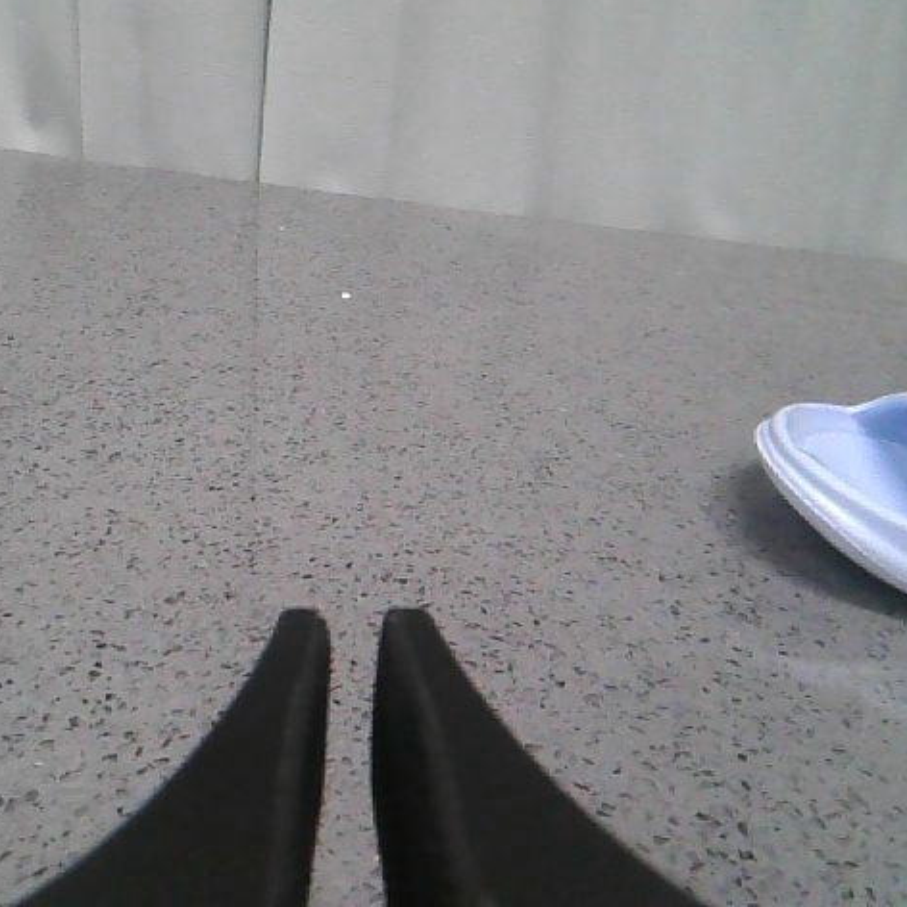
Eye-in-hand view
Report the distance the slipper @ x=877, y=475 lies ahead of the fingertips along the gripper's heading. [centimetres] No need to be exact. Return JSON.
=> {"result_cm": 17}
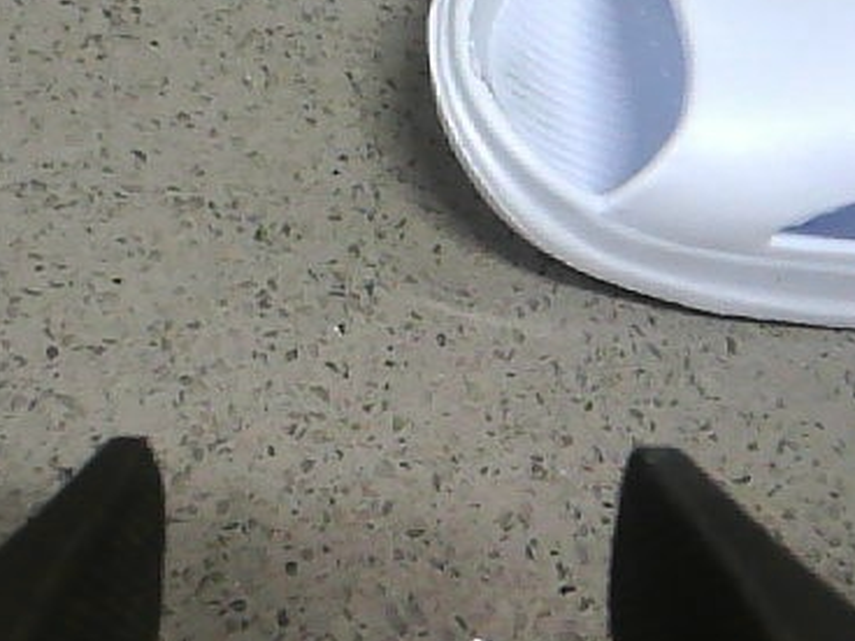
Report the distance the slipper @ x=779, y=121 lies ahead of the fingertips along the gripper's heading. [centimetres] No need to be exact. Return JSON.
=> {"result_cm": 12}
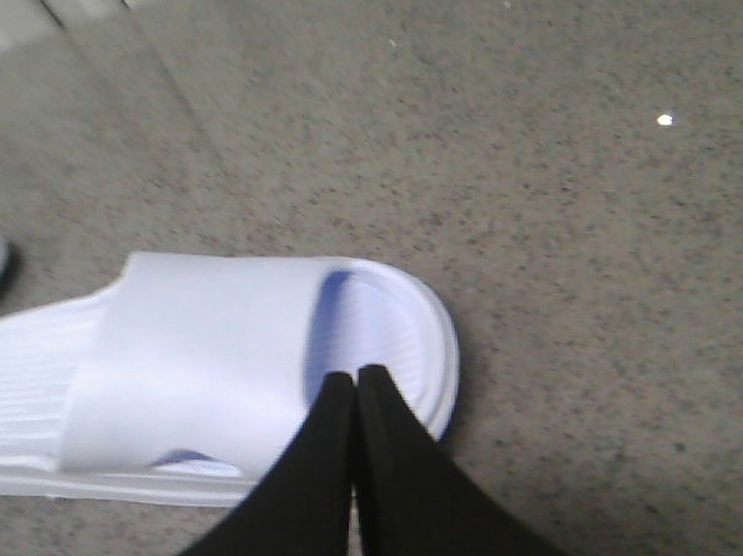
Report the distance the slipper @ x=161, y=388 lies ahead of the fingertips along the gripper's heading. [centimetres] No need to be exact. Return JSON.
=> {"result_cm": 7}
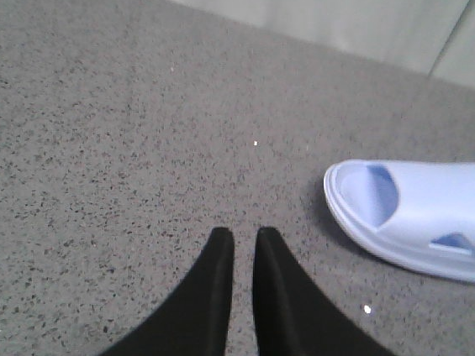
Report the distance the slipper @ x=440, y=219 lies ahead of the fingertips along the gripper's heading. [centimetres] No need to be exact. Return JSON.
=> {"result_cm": 15}
